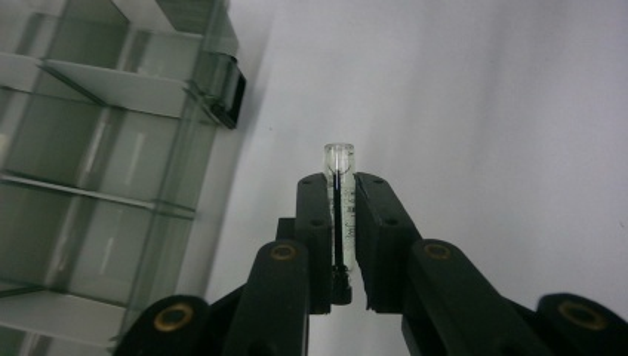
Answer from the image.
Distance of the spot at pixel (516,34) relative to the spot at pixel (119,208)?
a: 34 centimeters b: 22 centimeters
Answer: b
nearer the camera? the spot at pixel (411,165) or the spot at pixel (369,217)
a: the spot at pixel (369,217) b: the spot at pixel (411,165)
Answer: a
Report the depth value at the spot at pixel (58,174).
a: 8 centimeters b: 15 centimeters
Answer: b
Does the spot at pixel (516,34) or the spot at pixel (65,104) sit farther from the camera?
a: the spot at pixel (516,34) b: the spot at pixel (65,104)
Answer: a
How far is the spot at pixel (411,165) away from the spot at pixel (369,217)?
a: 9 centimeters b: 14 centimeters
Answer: a
